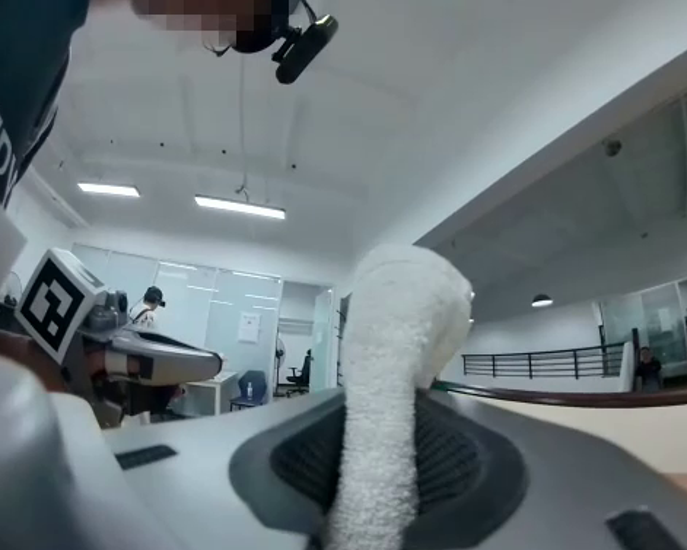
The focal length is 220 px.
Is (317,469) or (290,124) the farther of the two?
(290,124)

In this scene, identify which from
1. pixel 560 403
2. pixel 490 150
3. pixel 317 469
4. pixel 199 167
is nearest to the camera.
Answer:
pixel 317 469

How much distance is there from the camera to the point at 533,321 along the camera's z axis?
4.15 m

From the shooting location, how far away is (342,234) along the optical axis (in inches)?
165.42

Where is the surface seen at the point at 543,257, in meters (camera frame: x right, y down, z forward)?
(4.204, -0.391, 3.498)

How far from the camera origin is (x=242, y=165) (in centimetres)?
305.5

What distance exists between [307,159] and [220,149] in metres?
1.27

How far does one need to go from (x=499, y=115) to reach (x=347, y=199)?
2.68 metres

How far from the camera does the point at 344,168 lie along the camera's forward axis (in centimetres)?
302.9

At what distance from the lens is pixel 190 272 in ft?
11.13

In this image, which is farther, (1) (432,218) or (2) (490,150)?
(1) (432,218)

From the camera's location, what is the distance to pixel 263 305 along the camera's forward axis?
11.594ft

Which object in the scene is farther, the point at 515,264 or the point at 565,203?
the point at 515,264

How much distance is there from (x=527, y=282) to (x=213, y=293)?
6599 mm

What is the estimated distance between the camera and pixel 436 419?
0.222ft

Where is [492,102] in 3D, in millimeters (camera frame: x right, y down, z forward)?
(930, -1170, 1024)

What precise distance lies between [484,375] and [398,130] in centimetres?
668.4

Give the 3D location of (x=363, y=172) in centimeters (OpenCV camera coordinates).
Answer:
(26.5, -150.8, 307.6)

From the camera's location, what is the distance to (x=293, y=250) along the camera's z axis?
3.89 meters

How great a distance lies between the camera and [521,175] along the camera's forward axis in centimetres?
88.5

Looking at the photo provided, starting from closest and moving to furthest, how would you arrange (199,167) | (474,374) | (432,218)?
(432,218) → (199,167) → (474,374)

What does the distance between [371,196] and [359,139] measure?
34.41 inches

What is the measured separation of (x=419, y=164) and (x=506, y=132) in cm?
102.1
